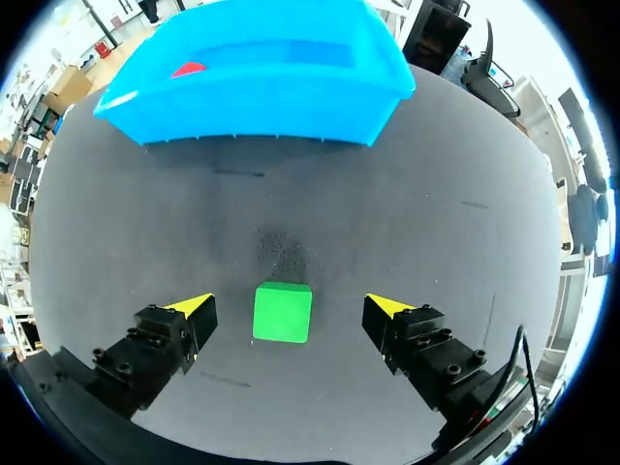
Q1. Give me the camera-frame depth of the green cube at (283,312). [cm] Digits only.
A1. 9.6

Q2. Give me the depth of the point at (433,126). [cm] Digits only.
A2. 14.5

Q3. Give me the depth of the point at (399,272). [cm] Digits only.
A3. 12.6

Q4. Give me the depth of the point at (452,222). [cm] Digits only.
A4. 13.1

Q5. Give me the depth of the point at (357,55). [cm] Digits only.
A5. 14.0

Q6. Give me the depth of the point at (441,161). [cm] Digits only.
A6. 13.9

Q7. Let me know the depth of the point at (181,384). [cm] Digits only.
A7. 11.1

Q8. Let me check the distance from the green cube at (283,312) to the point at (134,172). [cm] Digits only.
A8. 17.4

